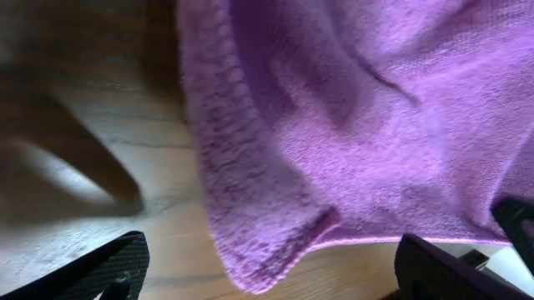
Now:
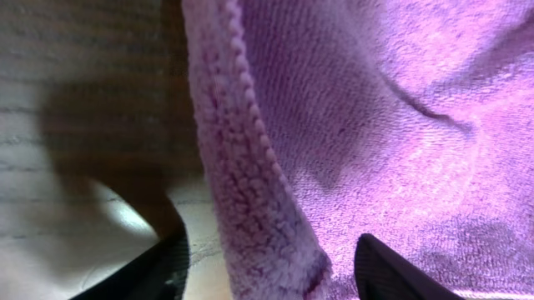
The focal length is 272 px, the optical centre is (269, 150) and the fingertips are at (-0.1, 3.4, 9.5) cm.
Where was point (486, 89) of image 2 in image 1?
[428, 61]
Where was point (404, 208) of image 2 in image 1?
[359, 166]
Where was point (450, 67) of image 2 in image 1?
[402, 41]
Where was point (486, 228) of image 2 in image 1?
[422, 187]
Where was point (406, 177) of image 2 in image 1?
[362, 137]
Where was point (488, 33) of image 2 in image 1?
[434, 14]
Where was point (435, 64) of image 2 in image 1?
[389, 36]
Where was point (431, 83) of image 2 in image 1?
[385, 53]
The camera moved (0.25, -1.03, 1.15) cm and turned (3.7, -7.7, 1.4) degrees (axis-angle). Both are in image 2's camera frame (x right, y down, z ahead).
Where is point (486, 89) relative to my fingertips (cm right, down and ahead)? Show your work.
Match in image 1: (428, 61)
Lens distortion: small, but there's too little parallax to triangulate reliably
Depth ≈ 10.8 cm
Right of the camera = (x − centre x) × depth ÷ focal length = (486 − 269) × 10.8 ÷ 272 = 8.6 cm
Down from the camera = (y − centre y) × depth ÷ focal length = (89 − 150) × 10.8 ÷ 272 = -2.4 cm
Offset = (right, down, depth) − fingertips = (8.6, -2.4, 10.8) − (-0.1, 3.4, 9.5) = (8.7, -5.8, 1.3) cm
Between the fingers? no
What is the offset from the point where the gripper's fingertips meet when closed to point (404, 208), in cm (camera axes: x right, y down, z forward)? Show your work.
Match in image 1: (359, 166)
Lens distortion: small
Corrected for the turn = (359, 166) rotated by (-3.7, 7.7, -1.4) degrees = (403, 182)
Disparity in y = 182 − 208 = -26 px
Pixels from centre = 182 − 150 = 32 px
Depth = (focal length × move down − pixels from centre × move ahead) ÷ disparity = (272 × (-1.03) − 32 × 1.15) ÷ (-26) = (-280.16 − 36.8) ÷ (-26) = -316.96 ÷ (-26) = 12.2 cm
Right of the camera = (x − centre x) × depth ÷ focal length = (404 − 269) × 12.2 ÷ 272 = 6.1 cm
Down from the camera = (y − centre y) × depth ÷ focal length = (208 − 150) × 12.2 ÷ 272 = 2.6 cm
Offset = (right, down, depth) − fingertips = (6.1, 2.6, 12.2) − (-0.1, 3.4, 9.5) = (6.2, -0.8, 2.7) cm
Between the fingers? no
